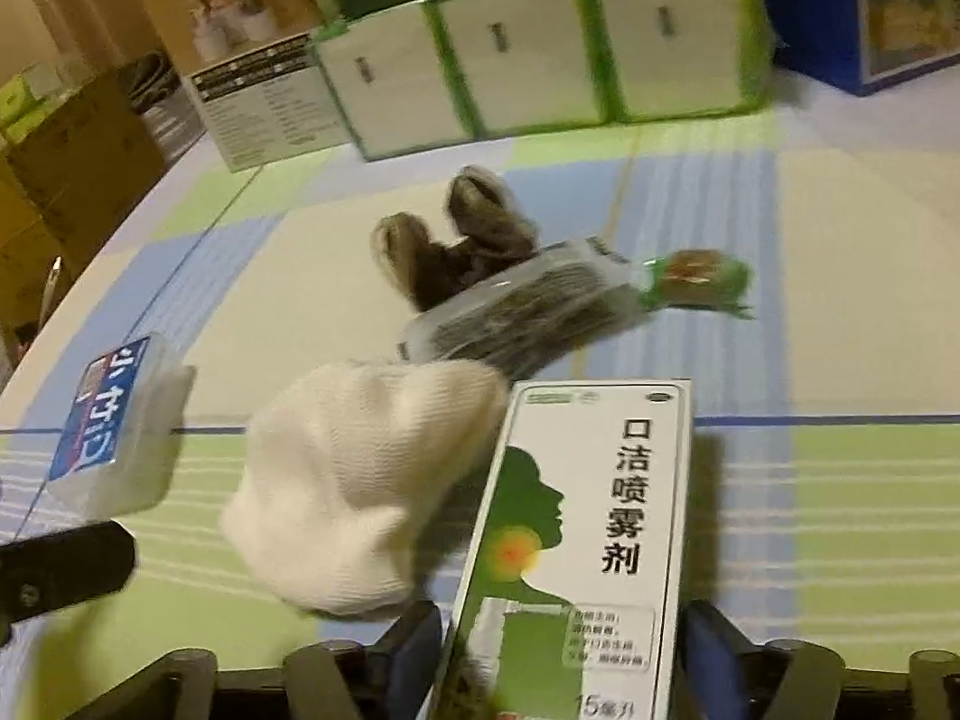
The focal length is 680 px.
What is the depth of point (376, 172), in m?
0.384
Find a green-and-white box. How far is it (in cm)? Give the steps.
Location: (564, 612)
Edge pixels: (468, 556), (680, 580)
Size in the image = sqrt((680 - 468)**2 + (580 - 556)**2) = 213 px
Actual size ~ 4.6 cm
Distance = focal length * actual size / size in the image = 680 * 4.6 / 213 = 14.7 cm
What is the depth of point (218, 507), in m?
0.248
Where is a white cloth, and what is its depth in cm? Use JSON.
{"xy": [359, 453], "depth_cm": 18.7}
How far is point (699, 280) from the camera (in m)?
0.242
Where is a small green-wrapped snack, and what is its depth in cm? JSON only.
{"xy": [700, 277], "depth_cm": 24.2}
